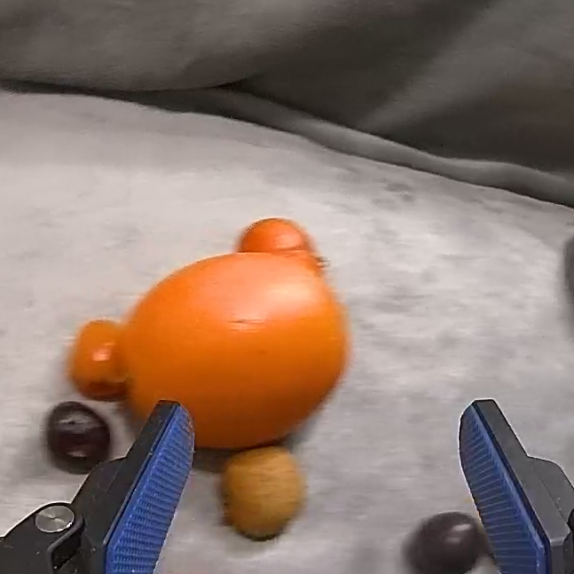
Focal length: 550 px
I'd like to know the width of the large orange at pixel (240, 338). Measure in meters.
Something like 0.071 meters.
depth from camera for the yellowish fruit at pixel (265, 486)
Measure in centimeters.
Maybe 15.9 centimeters.
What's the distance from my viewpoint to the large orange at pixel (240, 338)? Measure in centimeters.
15.7 centimeters, roughly.
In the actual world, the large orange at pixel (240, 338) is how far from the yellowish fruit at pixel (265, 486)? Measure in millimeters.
Somewhere around 47 millimeters.
